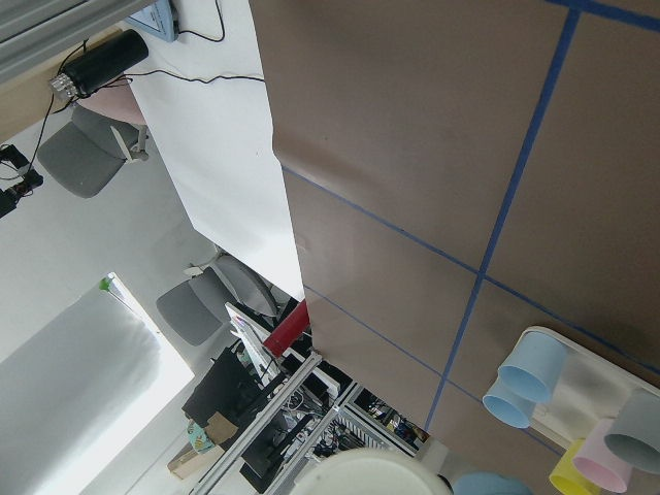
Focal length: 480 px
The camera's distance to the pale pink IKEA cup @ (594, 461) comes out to 27.3 inches.
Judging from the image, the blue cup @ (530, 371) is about 3.8 inches long.
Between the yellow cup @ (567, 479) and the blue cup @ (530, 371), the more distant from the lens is the yellow cup.
